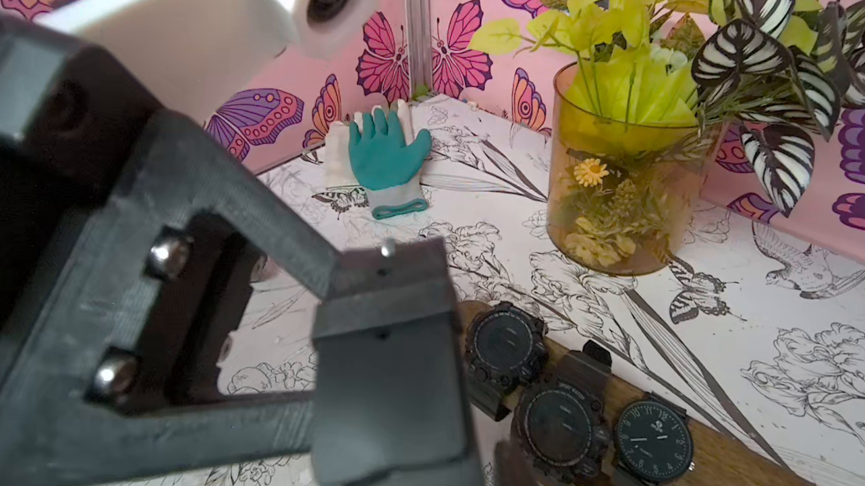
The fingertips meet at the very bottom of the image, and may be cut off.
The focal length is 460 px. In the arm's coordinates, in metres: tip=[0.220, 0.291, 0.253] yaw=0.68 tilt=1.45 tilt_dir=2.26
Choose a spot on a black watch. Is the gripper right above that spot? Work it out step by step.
Black watch: at (561, 427)
Where the gripper would land: (437, 472)
Gap right in the picture ~ 0.062 m
Gap up in the picture ~ 0.102 m
Picture right, in the arm's axes = (cos(yaw), sin(yaw)) = (cos(0.68), sin(0.68)) = (0.778, 0.629)
Picture up, in the arm's axes = (-sin(yaw), cos(yaw)) = (-0.629, 0.778)
Move = gap right * picture right + gap up * picture up = 0.062 * (0.778, 0.629) + 0.102 * (-0.629, 0.778) = (-0.016, 0.118) m
New position = tip + move = (0.220, 0.291) + (-0.016, 0.118) = (0.204, 0.409) m
Distance to move = sqrt((-0.016)**2 + 0.118**2) = 0.119 m
Lined up (within 0.02 m)? 0.119 >= 0.02, so no
